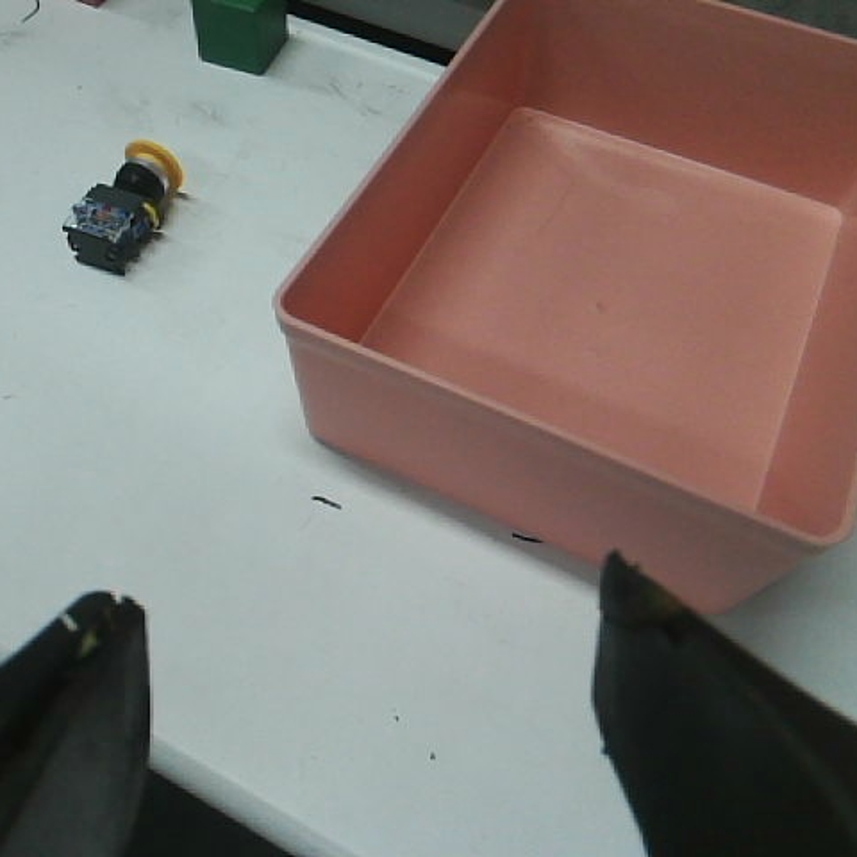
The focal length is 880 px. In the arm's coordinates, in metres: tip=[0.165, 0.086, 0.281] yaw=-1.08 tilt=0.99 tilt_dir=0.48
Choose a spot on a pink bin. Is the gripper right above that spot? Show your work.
Pink bin: at (597, 307)
Where the gripper would land: below the picture
Error right in the picture ≈ 0.139 m
Error up in the picture ≈ 0.296 m
Picture right, in the arm's axes = (cos(yaw), sin(yaw)) = (cos(-1.08), sin(-1.08)) = (0.471, -0.882)
Picture up, in the arm's axes = (-sin(yaw), cos(yaw)) = (0.882, 0.471)
Move = error right × picture right + error up × picture up = 0.139 × (0.471, -0.882) + 0.296 × (0.882, 0.471) = (0.327, 0.017) m
Target = tip + move = (0.165, 0.086) + (0.327, 0.017) = (0.492, 0.103) m
Length of the move = √(0.327² + 0.017²) = 0.327 m
Lined up (within 0.02 m)? 0.327 ≥ 0.02, so no
